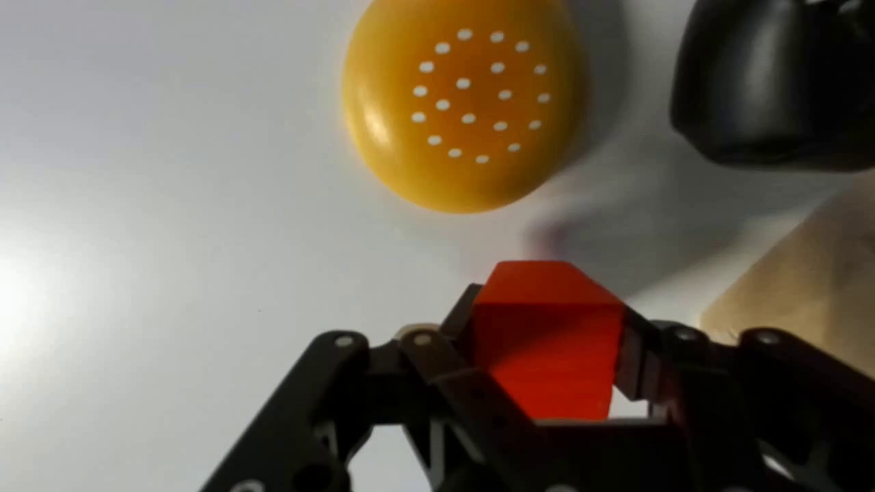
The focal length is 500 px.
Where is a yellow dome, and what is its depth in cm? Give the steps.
Location: (464, 102)
Opposite edges: (342, 106), (586, 106)
Apparent size = 586 − 342 = 244 px
Real size ≈ 6.9 cm
Distance = focal length × real size ÷ apparent size = 500 × 6.9 ÷ 244 = 14.1 cm
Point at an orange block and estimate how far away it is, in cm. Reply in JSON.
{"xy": [547, 376], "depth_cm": 14.8}
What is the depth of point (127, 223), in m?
0.167
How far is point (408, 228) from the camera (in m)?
0.172
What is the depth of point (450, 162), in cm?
14.0
